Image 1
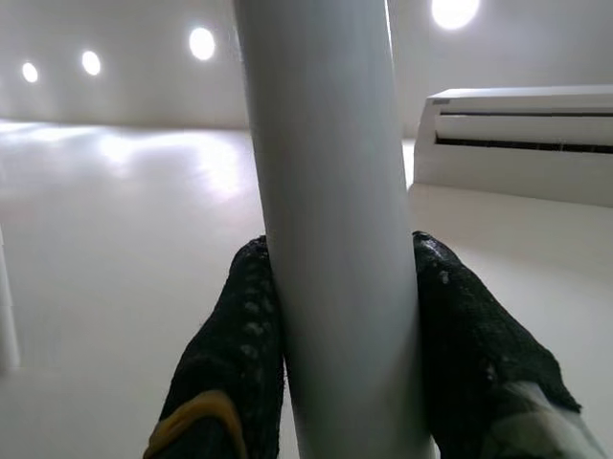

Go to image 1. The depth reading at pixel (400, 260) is 6.9 cm.
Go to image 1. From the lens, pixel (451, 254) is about 7.6 cm away.
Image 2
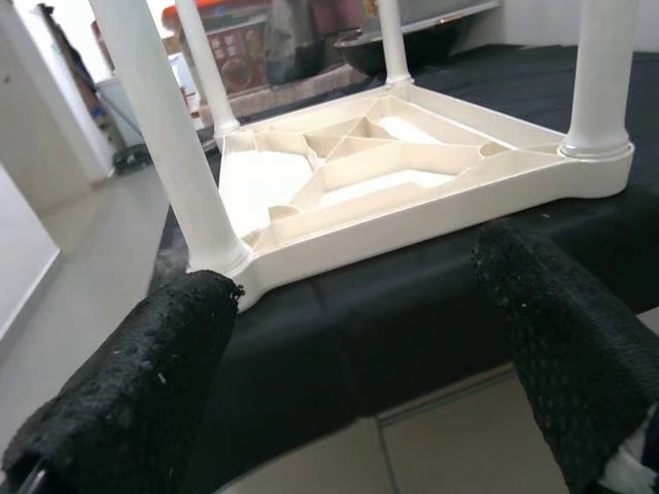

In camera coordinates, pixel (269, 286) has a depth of 34.2 cm.
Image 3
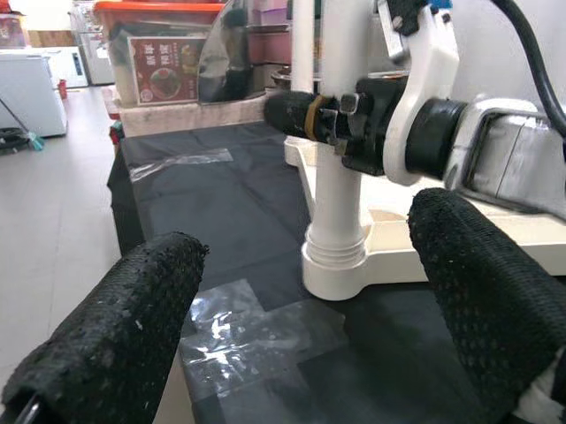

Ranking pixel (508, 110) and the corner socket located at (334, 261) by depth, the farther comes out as the corner socket located at (334, 261).
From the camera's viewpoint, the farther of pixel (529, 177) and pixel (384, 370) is pixel (384, 370).
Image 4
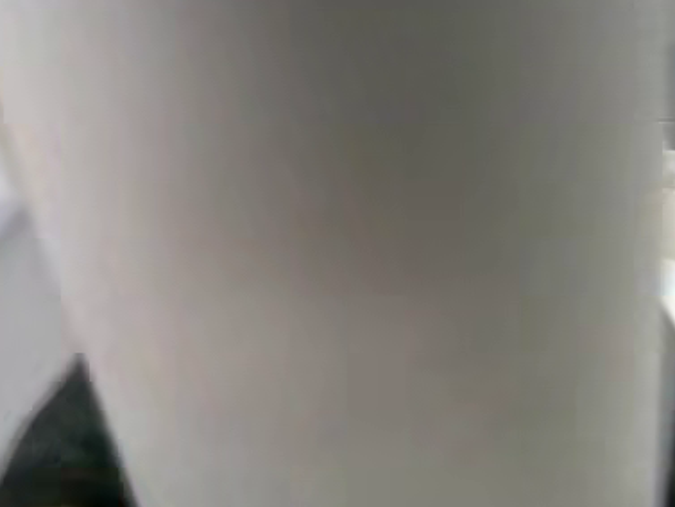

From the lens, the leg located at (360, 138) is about 5.1 cm away.
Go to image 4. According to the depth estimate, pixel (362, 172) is 5.2 cm from the camera.
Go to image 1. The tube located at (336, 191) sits 6.5 cm from the camera.
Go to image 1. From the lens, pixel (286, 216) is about 6.9 cm away.
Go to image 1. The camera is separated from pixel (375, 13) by 6.4 cm.
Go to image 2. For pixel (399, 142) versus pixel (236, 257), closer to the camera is pixel (236, 257).
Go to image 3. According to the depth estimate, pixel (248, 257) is 36.4 cm from the camera.
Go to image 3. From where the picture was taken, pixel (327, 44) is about 22.1 cm away.
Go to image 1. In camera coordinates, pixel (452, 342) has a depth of 6.3 cm.
